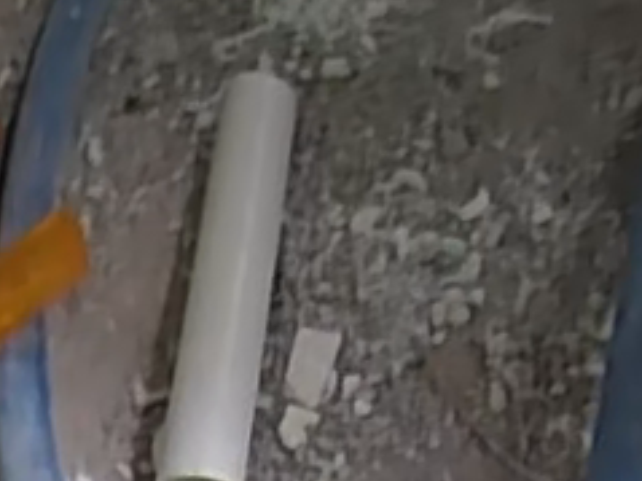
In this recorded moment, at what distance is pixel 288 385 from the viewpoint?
1.596 feet

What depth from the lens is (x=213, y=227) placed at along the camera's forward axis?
490mm

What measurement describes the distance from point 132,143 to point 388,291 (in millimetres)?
104

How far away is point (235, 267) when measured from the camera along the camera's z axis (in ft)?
1.586

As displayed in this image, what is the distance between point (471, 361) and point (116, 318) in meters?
0.116

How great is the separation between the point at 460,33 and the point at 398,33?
0.074 feet

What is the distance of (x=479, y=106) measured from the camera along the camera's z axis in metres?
0.550

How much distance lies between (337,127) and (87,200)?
0.303 ft

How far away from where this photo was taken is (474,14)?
574mm

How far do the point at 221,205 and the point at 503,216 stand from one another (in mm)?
97

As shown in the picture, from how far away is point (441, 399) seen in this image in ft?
1.608

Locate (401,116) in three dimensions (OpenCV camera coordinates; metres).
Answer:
(0.028, -0.044, 0.547)

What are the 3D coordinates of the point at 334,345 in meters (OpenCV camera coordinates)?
(0.004, 0.034, 0.491)

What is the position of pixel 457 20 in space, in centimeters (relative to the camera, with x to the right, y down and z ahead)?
(5.0, -8.1, 57.3)

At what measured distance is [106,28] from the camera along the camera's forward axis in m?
0.556

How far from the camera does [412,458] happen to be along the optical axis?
1.570ft

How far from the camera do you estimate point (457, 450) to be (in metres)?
0.482
